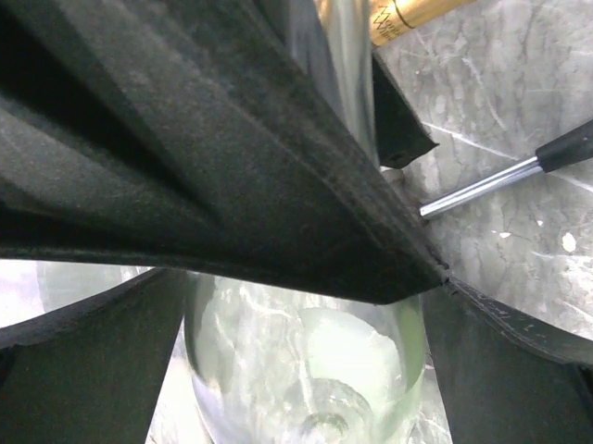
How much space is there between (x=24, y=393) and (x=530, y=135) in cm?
21.3

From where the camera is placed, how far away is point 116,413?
3.93 inches

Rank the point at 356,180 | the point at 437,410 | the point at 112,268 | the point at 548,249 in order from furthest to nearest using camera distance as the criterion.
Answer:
the point at 112,268 > the point at 437,410 > the point at 548,249 > the point at 356,180

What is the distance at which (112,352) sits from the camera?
9.8 centimetres

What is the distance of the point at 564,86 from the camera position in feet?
0.584

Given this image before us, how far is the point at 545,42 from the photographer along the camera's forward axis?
18.3 centimetres

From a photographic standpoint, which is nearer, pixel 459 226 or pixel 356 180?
pixel 356 180

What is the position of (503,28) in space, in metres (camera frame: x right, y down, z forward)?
(0.105, -0.099, 0.196)

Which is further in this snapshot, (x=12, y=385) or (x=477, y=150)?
(x=477, y=150)

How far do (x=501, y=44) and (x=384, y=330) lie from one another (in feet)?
0.556

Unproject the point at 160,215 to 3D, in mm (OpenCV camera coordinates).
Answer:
(-21, -1, 63)

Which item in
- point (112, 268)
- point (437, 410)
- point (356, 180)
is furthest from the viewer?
point (112, 268)

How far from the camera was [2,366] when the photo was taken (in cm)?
6.5

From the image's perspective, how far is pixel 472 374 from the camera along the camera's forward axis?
0.319ft

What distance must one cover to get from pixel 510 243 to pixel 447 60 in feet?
0.348

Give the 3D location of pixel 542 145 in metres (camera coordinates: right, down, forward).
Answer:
(0.115, -0.036, 0.179)

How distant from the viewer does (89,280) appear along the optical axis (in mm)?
364

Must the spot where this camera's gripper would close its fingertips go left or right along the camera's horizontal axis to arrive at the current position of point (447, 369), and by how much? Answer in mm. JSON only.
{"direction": "right", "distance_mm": 42}

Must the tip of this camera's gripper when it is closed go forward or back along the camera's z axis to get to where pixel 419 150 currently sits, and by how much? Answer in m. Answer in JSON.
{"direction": "back", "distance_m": 0.045}

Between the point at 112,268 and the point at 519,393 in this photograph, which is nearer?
the point at 519,393

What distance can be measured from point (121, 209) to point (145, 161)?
0.034ft

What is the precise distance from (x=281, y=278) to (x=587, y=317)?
0.177 metres

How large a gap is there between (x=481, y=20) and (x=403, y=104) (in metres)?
0.151

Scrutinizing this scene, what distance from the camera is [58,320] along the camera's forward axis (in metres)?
0.090

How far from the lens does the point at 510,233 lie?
197mm

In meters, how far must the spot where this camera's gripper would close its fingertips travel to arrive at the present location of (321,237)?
0.090

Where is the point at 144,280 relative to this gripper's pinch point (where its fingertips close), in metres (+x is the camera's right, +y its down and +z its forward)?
(-0.047, -0.001, -0.030)
